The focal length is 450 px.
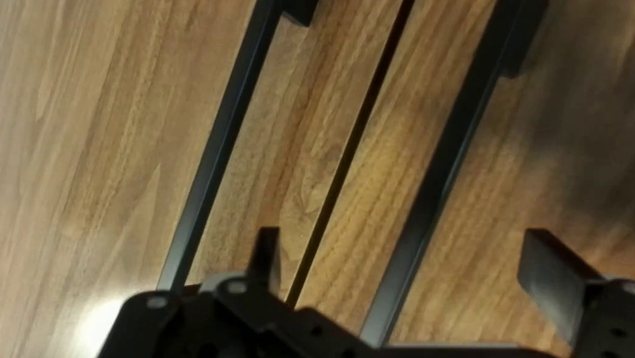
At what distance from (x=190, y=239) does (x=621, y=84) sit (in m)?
0.198

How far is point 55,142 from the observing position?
1.086 ft

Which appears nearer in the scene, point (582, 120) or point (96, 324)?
point (582, 120)

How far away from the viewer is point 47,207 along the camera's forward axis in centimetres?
32.9

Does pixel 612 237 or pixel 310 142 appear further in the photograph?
pixel 310 142

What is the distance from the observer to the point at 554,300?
139 mm

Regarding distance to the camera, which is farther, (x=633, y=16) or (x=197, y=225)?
(x=197, y=225)

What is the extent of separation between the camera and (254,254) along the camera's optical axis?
132 mm

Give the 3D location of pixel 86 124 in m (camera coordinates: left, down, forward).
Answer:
(0.163, -0.038, 0.317)

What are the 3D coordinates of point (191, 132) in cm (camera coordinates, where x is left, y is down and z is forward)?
(7.6, -2.8, 27.2)

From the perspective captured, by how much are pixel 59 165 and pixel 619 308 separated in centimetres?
34.5

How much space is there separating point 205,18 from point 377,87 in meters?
0.123

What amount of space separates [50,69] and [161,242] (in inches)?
6.89

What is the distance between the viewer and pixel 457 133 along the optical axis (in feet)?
0.531

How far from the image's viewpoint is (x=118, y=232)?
293 mm

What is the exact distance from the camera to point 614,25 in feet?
0.563

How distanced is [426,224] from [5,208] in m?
0.345

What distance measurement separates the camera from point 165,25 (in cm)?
29.0

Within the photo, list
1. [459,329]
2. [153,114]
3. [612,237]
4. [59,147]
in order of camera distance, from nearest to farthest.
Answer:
[612,237] < [459,329] < [153,114] < [59,147]

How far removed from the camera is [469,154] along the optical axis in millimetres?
193

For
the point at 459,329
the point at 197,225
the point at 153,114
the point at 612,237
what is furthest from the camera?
the point at 153,114

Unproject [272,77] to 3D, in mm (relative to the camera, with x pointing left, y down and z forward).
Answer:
(25, -56, 249)
